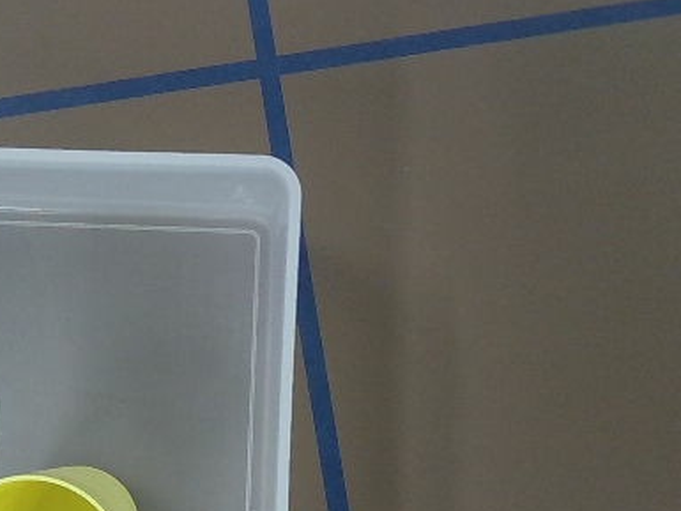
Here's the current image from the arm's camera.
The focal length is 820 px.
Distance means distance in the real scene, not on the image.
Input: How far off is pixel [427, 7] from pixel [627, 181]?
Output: ~130 mm
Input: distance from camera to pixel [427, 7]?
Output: ~418 mm
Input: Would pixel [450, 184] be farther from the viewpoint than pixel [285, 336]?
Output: Yes
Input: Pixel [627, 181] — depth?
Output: ~417 mm
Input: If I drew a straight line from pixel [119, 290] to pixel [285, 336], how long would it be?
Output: ~127 mm
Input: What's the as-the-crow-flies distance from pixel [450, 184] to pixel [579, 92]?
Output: ~79 mm
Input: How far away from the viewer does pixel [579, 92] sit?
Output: ~419 mm
